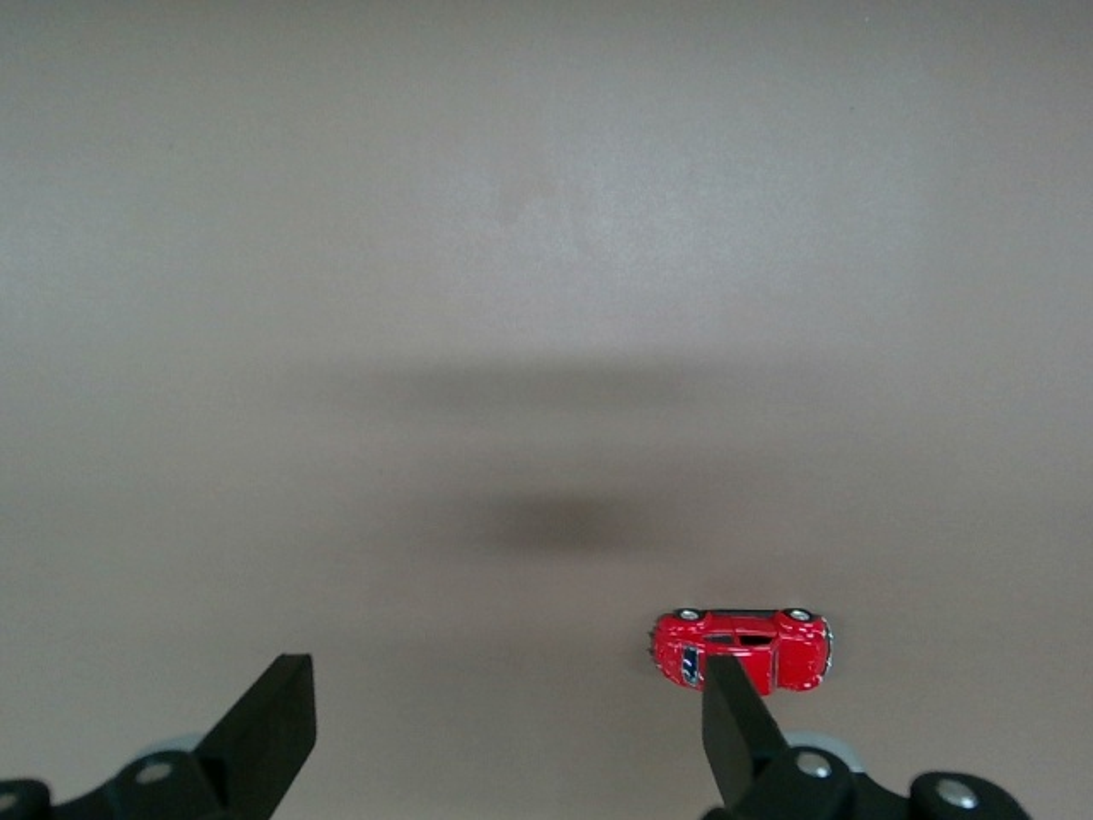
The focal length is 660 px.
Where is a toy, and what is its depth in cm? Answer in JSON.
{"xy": [798, 639], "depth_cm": 36.7}
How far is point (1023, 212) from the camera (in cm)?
34.4
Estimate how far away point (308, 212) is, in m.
0.37
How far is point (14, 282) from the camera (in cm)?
38.8
